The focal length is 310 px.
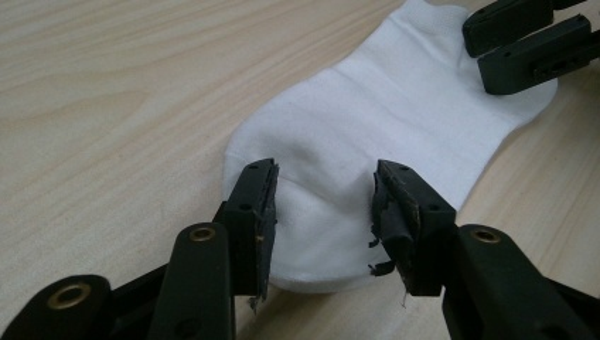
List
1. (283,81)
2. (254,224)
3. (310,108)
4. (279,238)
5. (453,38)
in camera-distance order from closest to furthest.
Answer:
(254,224) < (279,238) < (310,108) < (283,81) < (453,38)

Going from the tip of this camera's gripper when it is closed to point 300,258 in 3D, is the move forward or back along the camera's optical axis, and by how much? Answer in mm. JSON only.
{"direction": "back", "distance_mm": 23}

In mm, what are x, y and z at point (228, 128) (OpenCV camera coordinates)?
(-30, -18, 130)

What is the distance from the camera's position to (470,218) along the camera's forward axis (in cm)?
12.2

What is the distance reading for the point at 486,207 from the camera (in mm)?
135

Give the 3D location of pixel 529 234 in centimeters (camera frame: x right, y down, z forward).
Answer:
(10.0, 2.8, 13.2)

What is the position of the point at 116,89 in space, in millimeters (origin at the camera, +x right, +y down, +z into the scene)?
(-77, -34, 128)

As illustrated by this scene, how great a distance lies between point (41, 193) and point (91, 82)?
0.165 feet

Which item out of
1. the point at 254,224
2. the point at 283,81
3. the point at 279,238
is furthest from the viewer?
the point at 283,81

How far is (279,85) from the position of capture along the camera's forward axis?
0.479 feet

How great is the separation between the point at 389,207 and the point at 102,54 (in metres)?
0.138

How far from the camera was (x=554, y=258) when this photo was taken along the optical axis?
0.423 feet

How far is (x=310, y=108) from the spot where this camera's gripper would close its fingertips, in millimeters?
31

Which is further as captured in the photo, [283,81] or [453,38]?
[453,38]

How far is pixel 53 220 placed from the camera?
0.101m

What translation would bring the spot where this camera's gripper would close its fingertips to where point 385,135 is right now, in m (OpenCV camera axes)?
(0.024, -0.021, 0.009)

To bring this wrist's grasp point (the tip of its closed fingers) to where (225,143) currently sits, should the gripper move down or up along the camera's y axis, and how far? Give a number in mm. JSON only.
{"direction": "up", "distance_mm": 18}

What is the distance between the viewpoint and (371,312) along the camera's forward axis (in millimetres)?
105

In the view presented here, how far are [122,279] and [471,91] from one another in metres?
0.174

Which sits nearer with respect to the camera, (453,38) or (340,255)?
(340,255)

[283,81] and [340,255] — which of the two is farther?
[283,81]

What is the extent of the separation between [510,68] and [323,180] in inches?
4.47

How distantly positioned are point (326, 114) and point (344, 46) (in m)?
0.071

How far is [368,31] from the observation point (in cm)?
17.8

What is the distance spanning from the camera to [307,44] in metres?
0.163

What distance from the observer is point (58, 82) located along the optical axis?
0.124 meters

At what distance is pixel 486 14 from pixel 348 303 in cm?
16.5
